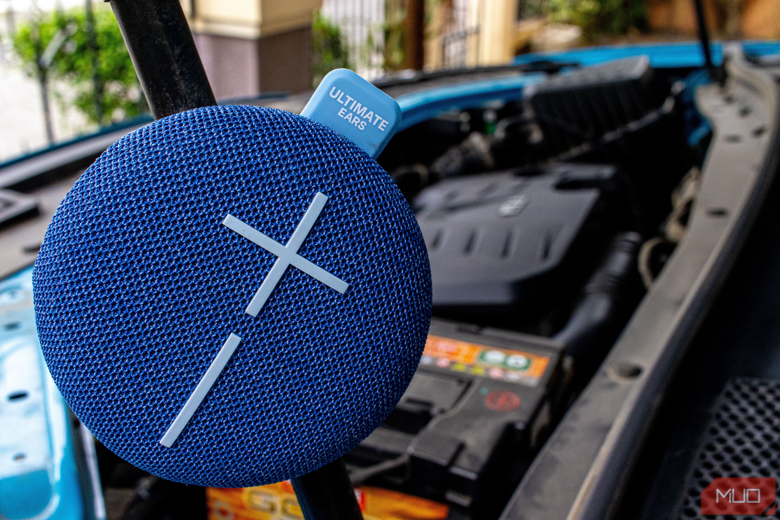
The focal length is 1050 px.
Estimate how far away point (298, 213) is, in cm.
36.6
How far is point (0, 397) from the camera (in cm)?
51.2
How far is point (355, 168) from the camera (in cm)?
37.7
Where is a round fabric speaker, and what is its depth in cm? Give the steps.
Pixel: (232, 296)
Endpoints: (39, 324), (429, 268)
Span in pixels = √((429 − 39)² + (324 − 268)²) = 394 px
Actual span ≈ 13.8 cm
Distance = focal length × actual span / span in pixels = 1050 × 13.8 / 394 = 36.8 cm
